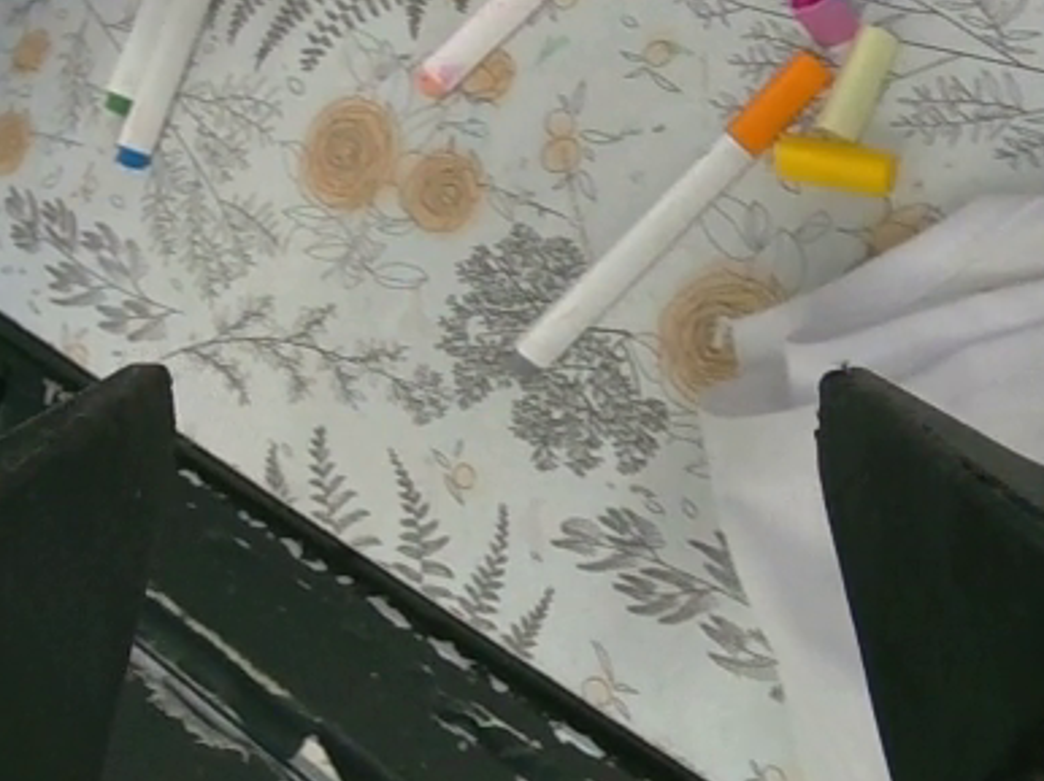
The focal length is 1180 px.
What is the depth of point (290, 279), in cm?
40.1
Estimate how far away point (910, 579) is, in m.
0.117
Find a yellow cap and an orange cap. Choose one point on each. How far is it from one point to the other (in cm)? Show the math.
Yellow cap: pixel (820, 160), depth ≈ 31.1 cm
Orange cap: pixel (796, 85), depth ≈ 31.8 cm
Gap across the image ≈ 2.2 cm
Depth gap = 31.8 - 31.1 = 0.7 cm
Straight-line distance = √(gap across the image² + depth gap²) = √(2.2² + 0.7²) = 2.3 cm
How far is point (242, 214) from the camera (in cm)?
41.5
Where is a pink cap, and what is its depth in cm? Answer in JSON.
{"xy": [820, 4], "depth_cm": 30.1}
